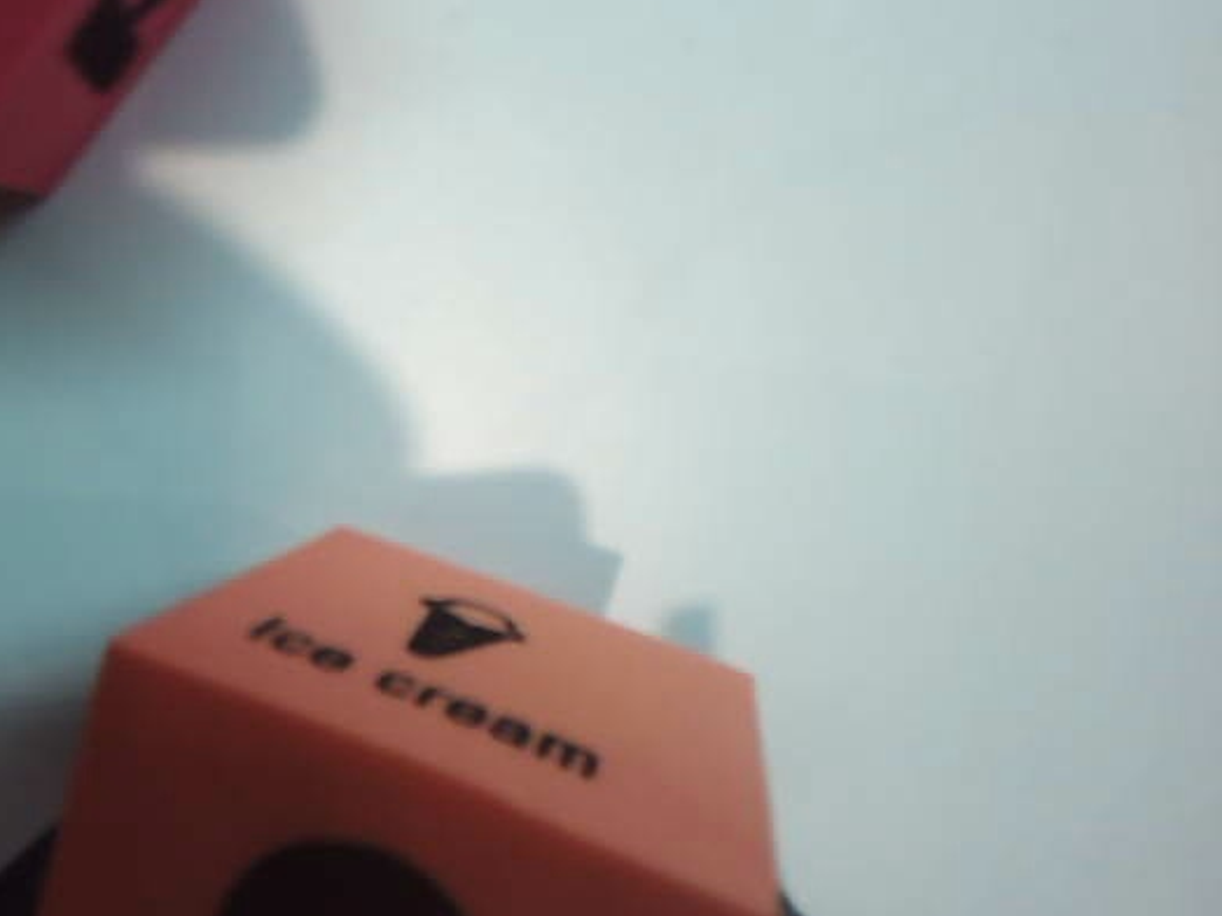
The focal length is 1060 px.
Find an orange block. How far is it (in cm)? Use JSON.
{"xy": [372, 769], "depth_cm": 7.6}
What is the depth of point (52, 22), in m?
0.073
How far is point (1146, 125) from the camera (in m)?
0.152
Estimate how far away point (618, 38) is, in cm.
13.1
